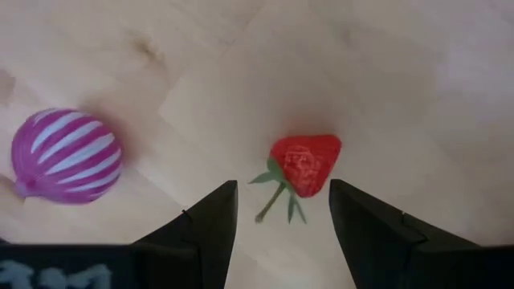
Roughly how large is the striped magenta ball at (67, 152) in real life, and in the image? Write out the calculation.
Real span: about 5.1 cm
Edge pixels: (67, 108), (67, 203)
Span in the image = 203 - 108 = 95 px
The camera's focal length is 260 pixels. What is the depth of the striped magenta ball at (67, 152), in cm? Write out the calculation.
Distance = focal length * real span / span in the image = 260 * 5.1 / 95 = 14.0 cm
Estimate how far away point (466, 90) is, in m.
0.113
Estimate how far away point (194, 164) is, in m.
0.161
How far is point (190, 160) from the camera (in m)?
0.160
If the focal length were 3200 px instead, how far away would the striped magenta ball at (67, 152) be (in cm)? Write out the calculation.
Distance = focal length * real span / span in the image = 3200 * 5.1 / 95 = 171.8 cm
